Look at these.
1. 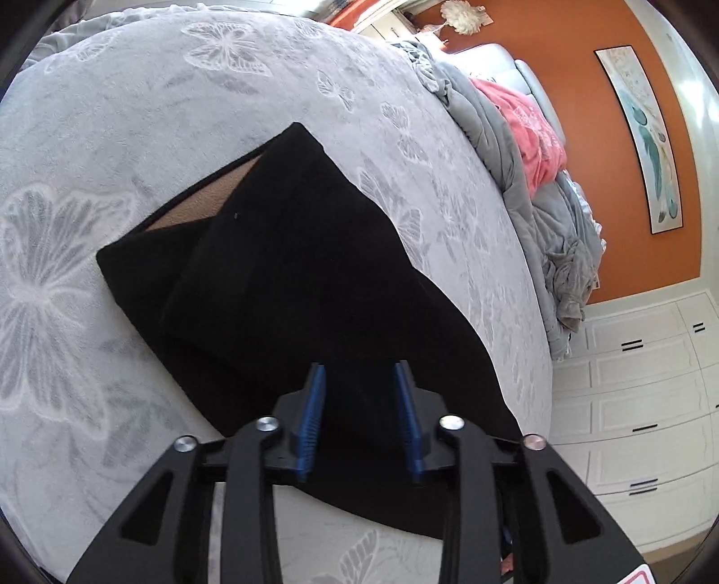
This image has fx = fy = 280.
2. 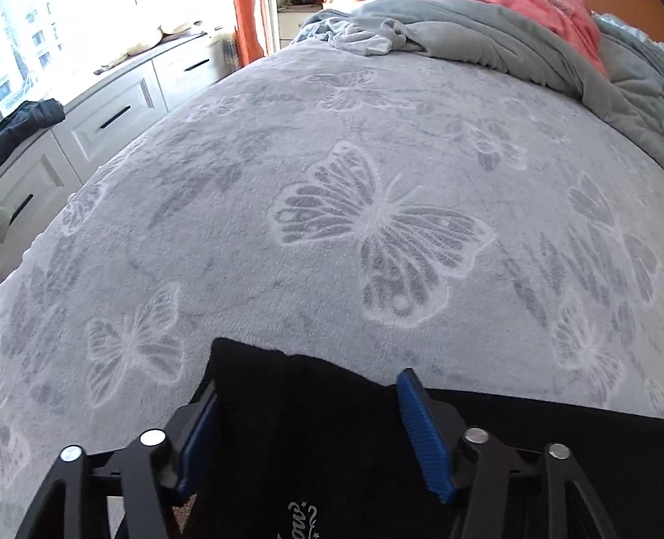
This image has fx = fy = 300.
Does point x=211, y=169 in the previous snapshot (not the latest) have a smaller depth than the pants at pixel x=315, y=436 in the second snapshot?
no

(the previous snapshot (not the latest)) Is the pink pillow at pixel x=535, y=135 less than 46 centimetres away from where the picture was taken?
no

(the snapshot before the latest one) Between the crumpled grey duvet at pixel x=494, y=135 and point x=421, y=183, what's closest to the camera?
point x=421, y=183

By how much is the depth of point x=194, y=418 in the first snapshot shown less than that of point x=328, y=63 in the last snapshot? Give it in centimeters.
23.6 centimetres

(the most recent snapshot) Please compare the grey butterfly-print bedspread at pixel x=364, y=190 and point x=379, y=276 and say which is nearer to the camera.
point x=379, y=276

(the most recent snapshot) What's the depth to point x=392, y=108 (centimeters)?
26.6 centimetres

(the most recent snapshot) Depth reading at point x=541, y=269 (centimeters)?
16.0 centimetres

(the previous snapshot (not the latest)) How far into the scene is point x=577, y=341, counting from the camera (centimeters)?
198.5 centimetres

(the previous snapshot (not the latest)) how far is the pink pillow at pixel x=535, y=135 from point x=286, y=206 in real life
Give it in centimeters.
125.4 centimetres

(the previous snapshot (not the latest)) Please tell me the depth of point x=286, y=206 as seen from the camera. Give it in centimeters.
16.6 centimetres

